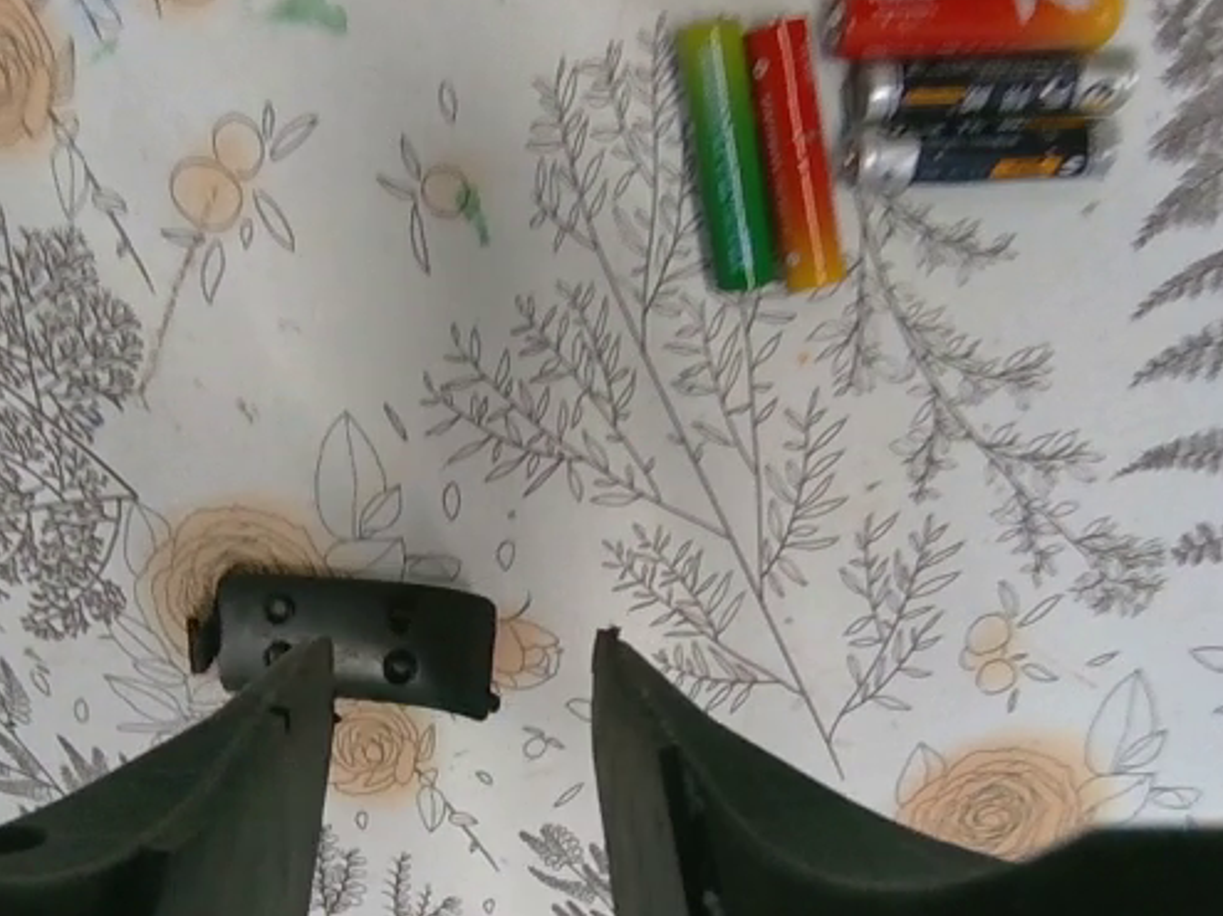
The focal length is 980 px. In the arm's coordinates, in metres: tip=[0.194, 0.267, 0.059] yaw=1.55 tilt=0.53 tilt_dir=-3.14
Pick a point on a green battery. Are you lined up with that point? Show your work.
Green battery: at (731, 184)
Where the gripper would land: (468, 552)
Gap right in the image ~ 0.044 m
Gap up in the image ~ 0.069 m
Image right, in the arm's axes = (cos(yaw), sin(yaw)) = (cos(1.55), sin(1.55)) = (0.021, 1.000)
Image up, in the arm's axes = (-sin(yaw), cos(yaw)) = (-1.000, 0.021)
Move = gap right * image right + gap up * image up = 0.044 * (0.021, 1.000) + 0.069 * (-1.000, 0.021) = (-0.068, 0.045) m
Target = tip + move = (0.194, 0.267) + (-0.068, 0.045) = (0.126, 0.312) m
Distance to move = sqrt((-0.068)**2 + 0.045**2) = 0.082 m
Lined up (within 0.02 m)? 0.082 >= 0.02, so no
